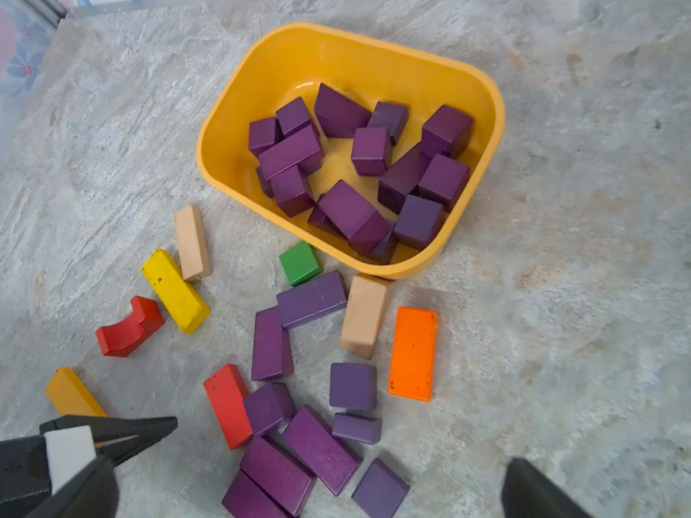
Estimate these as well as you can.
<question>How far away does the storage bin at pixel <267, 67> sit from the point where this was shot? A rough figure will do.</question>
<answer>Depth: 0.35 m.</answer>
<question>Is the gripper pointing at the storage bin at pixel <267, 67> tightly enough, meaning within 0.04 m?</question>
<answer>No</answer>
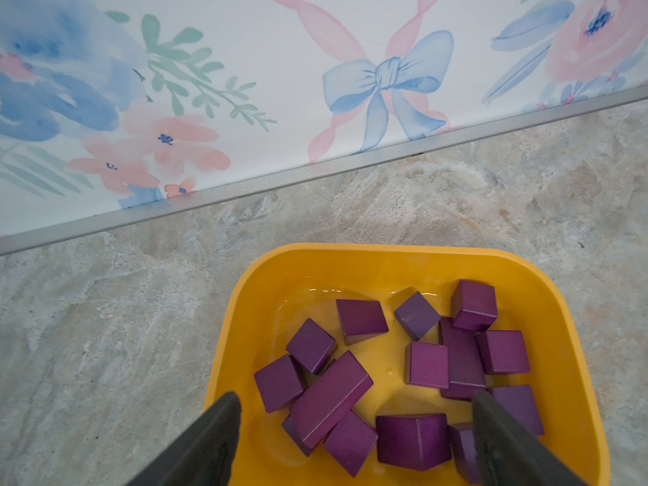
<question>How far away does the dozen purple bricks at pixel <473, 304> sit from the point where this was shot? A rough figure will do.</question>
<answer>Depth: 0.22 m.</answer>
